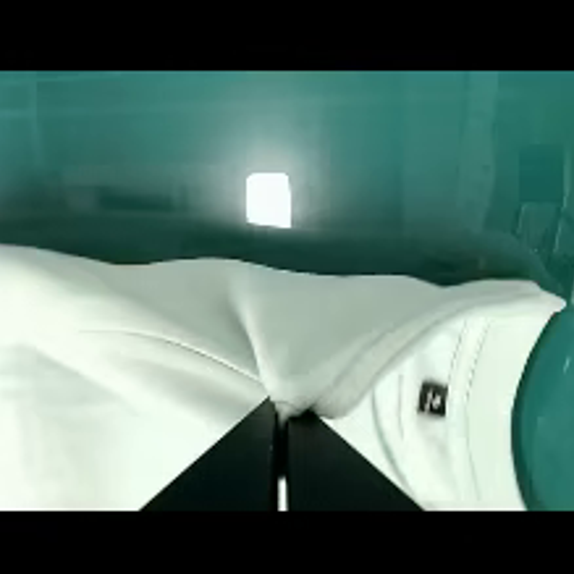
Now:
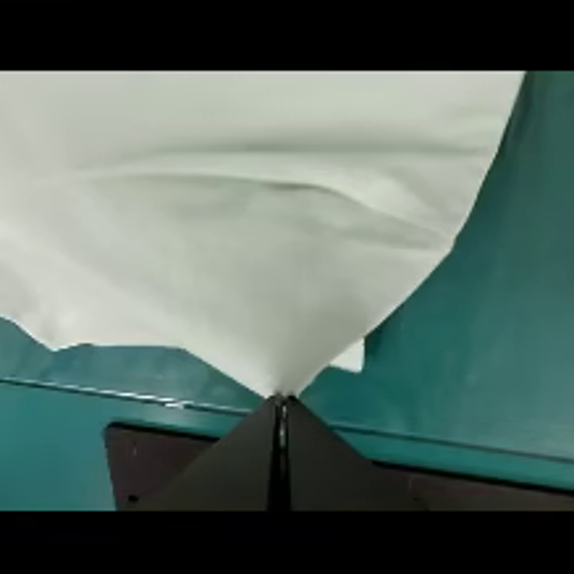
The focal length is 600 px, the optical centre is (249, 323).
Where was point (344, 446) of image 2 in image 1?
on the gripper
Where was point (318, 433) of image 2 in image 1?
on the gripper
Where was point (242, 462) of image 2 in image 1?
on the gripper
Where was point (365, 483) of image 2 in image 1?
on the gripper
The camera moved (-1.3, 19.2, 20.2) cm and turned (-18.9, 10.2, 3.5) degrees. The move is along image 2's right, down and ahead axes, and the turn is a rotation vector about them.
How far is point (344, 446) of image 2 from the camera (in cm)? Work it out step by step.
Same point in image 1: it moves with the camera, so can't triangulate
Depth by eye ≈ 12.9 cm
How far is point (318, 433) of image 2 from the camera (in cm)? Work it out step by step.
Same point in image 1: it moves with the camera, so can't triangulate
Depth by eye ≈ 13.7 cm
